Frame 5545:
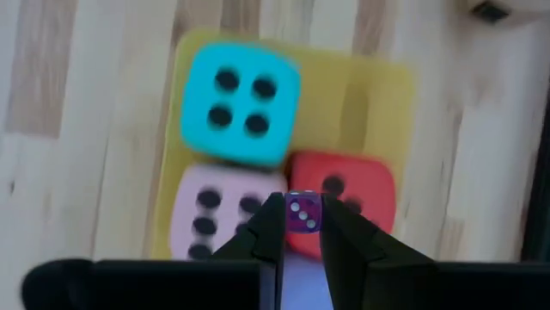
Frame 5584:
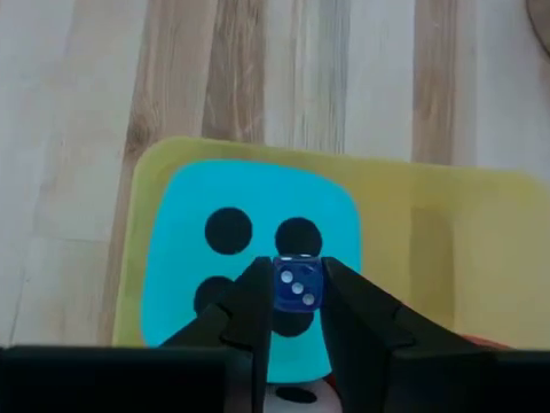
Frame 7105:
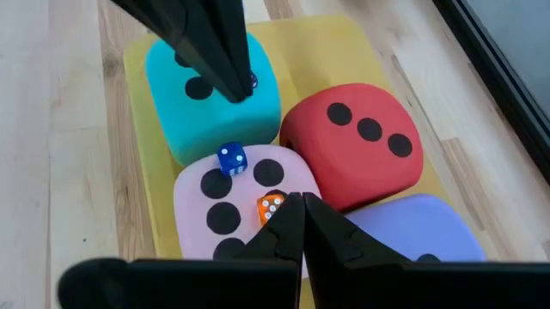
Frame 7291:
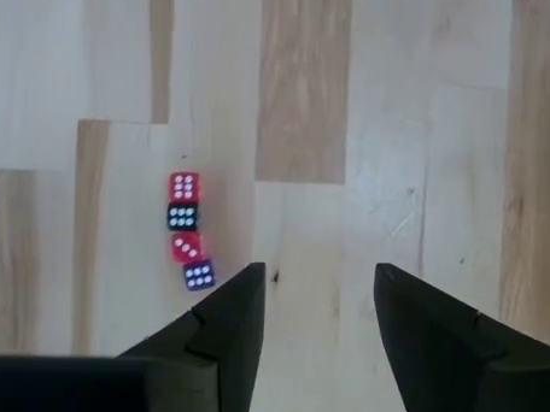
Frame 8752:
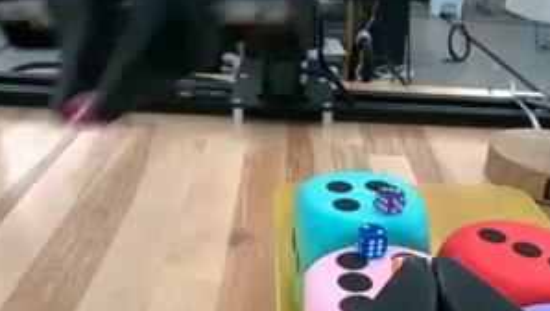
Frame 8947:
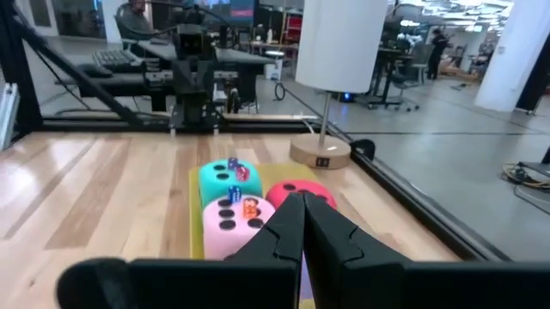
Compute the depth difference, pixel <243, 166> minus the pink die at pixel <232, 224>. 9.3 cm
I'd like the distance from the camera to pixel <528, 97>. 434.4 cm
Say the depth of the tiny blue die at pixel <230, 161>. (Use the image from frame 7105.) 15.0 cm
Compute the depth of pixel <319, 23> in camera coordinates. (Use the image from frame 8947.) 50.3 cm
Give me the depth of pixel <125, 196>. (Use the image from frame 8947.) 45.0 cm
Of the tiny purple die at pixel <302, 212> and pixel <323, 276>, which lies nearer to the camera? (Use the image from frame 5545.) The tiny purple die at pixel <302, 212>
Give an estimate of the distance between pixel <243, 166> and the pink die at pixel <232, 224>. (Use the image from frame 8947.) 10.8 cm
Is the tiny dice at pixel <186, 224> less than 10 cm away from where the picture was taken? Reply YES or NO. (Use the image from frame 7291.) NO
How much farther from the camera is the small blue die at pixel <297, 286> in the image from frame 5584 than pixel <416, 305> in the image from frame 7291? 2.5 cm
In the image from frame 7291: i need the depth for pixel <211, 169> 20.0 cm
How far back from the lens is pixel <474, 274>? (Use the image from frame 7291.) 20.6 cm
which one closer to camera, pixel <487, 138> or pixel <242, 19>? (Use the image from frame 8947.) Pixel <242, 19>
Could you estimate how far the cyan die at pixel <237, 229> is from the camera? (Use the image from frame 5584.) 13.4 cm
